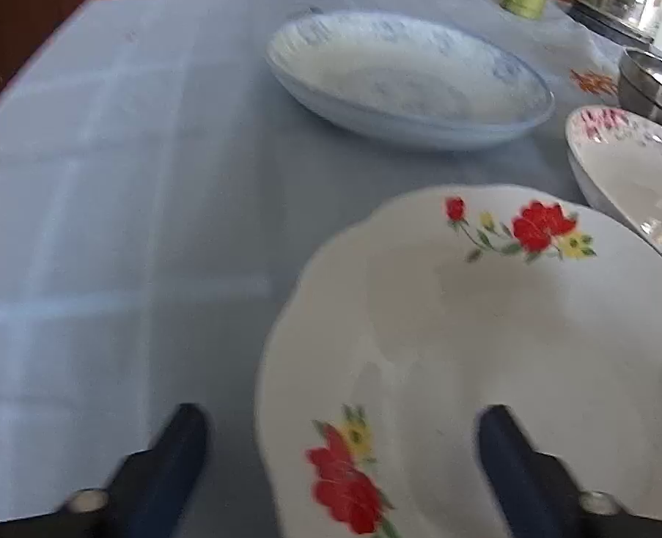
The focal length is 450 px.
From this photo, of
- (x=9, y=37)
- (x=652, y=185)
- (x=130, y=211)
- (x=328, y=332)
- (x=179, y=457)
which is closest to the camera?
(x=179, y=457)

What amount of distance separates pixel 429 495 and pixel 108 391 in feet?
0.338

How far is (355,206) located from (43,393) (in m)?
0.144

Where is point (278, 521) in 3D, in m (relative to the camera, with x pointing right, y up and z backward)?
(-0.015, -0.068, -0.108)

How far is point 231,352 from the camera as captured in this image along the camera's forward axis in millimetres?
142

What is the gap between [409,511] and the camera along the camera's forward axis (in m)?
0.106

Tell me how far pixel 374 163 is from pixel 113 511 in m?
0.188

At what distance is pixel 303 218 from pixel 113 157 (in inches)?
4.28

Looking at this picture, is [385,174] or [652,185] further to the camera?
[652,185]

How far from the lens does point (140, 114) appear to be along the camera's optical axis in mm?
237

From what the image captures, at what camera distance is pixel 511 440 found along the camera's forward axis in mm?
91

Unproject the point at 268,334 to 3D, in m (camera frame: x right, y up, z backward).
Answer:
(-0.021, -0.022, -0.148)

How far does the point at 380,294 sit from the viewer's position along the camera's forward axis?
137mm

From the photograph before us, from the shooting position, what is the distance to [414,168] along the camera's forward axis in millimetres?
217

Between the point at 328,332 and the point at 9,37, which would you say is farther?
the point at 9,37

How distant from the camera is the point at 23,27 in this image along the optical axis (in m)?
1.649

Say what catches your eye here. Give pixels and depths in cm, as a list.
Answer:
- bench [101,198]: 18.7 cm
- red-flowered plate [519,359]: 14.5 cm

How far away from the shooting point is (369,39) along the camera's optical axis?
290 mm
